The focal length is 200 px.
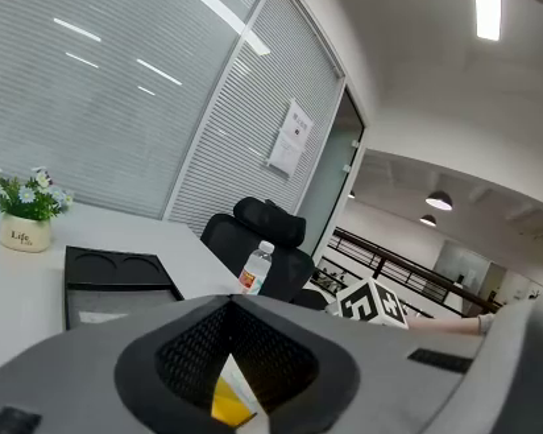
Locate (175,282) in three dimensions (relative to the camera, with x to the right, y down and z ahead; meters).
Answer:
(-0.250, 0.185, 0.488)

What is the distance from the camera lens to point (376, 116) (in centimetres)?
248.9

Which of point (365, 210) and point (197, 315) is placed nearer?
point (197, 315)

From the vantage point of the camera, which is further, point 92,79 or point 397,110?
point 397,110

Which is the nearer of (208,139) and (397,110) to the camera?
(208,139)

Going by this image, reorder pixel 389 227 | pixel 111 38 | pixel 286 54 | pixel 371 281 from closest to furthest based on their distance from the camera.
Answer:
1. pixel 371 281
2. pixel 111 38
3. pixel 286 54
4. pixel 389 227

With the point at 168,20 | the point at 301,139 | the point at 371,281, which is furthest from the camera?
the point at 301,139

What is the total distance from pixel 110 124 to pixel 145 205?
399 millimetres

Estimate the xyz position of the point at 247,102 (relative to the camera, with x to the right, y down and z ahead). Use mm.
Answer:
(-119, -647, 1007)

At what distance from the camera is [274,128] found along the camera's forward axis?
1.243m

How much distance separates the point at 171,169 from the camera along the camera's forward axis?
0.843 metres

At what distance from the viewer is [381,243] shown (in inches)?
203.91

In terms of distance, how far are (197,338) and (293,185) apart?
1.596 metres

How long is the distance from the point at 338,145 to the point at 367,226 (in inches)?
139.77

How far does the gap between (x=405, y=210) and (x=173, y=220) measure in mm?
5242

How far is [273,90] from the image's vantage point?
111.1 cm

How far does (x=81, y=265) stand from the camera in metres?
0.247

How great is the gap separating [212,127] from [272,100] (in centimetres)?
47.0

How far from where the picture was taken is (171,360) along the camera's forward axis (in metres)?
0.063

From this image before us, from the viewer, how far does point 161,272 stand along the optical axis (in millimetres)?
377

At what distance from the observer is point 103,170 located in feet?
2.021

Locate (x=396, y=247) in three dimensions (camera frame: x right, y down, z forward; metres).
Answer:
(3.242, 0.823, 4.983)

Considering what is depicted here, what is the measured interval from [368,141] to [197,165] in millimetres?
2415
